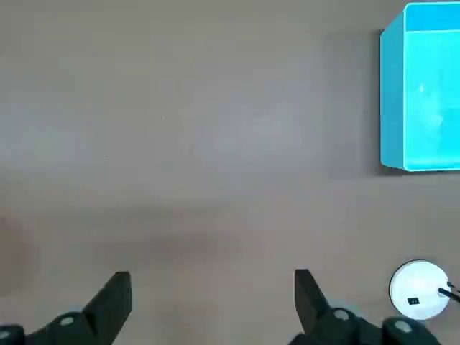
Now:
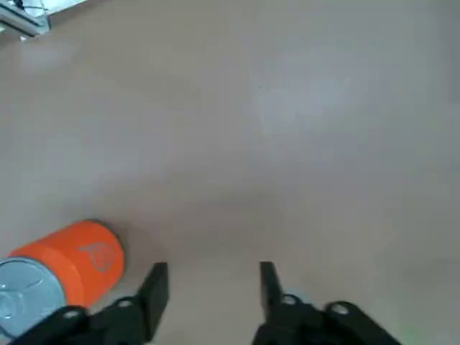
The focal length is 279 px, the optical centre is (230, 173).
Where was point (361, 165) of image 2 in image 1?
[235, 215]
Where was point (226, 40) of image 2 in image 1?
[137, 66]
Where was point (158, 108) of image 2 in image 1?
[54, 112]
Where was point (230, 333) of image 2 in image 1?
out of view
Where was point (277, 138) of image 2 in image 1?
[164, 170]
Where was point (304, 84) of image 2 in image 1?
[199, 127]
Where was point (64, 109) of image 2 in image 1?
out of view
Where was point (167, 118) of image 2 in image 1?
[60, 123]
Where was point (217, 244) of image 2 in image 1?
[81, 260]
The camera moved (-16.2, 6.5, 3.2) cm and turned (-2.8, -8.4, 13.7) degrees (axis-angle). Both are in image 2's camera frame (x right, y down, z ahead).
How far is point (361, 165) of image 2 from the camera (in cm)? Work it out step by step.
Match in image 1: (235, 215)
Lens distortion: small
With the camera's turn undone = (235, 215) rotated by (2.8, 8.4, -13.7) degrees = (284, 195)
Shift in x = 284 - 361 = -77 px
Pixels from centre = 284 - 230 = 54 px
Depth = (focal length × move right - pixels from centre × move ahead) / shift = (279 × (-16.2) - 54 × 3.2) / (-77) = (-4519.8 - 172.8) / (-77) = -4692.6 / (-77) = 60.9 cm
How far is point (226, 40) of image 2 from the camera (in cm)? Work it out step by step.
Match in image 1: (137, 66)
Lens distortion: small
With the camera's turn undone = (137, 66) rotated by (2.8, 8.4, -13.7) degrees = (156, 75)
Shift in x = 156 - 226 = -70 px
Pixels from centre = 156 - 230 = -74 px
Depth = (focal length × move right - pixels from centre × move ahead) / shift = (279 × (-16.2) - (-74) × 3.2) / (-70) = (-4519.8 - (-236.8)) / (-70) = -4283 / (-70) = 61.2 cm
